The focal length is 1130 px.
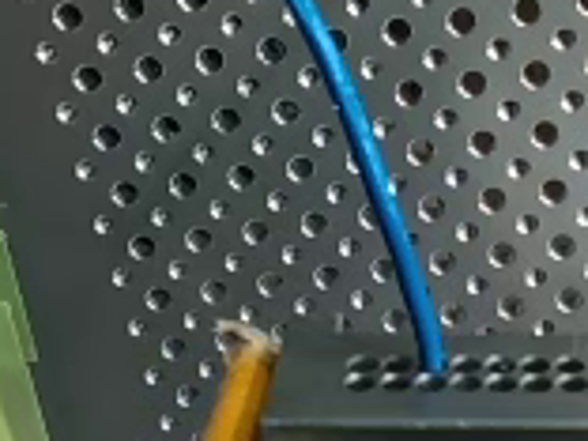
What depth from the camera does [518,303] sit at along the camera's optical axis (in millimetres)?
382

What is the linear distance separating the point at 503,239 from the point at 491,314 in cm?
2.9

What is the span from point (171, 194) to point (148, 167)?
11mm

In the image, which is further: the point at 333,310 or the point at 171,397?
the point at 171,397

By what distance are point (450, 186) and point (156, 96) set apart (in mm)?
98

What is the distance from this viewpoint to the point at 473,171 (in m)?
0.362

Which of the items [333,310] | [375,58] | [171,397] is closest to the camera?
[375,58]

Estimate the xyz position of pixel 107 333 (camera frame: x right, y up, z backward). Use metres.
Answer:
(-0.065, -0.040, -0.413)

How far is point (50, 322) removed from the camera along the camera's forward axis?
41.5 centimetres

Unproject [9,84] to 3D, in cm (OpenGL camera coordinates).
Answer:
(-9.0, 4.3, -37.9)

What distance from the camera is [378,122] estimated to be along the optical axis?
36.4cm

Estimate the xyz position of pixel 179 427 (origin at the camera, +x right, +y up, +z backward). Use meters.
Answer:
(-0.041, -0.076, -0.425)

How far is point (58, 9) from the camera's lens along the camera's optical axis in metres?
0.366

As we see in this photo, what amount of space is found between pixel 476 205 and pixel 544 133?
0.032m

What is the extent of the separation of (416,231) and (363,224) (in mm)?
18

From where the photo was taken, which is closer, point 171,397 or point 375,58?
point 375,58

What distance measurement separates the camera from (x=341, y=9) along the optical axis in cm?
34.8

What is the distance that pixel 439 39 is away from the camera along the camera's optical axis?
346 mm

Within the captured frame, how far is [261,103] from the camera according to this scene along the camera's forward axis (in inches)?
14.39

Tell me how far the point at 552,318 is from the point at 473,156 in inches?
2.56

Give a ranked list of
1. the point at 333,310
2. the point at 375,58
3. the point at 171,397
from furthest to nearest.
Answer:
the point at 171,397 → the point at 333,310 → the point at 375,58

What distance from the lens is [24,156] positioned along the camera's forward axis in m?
0.389
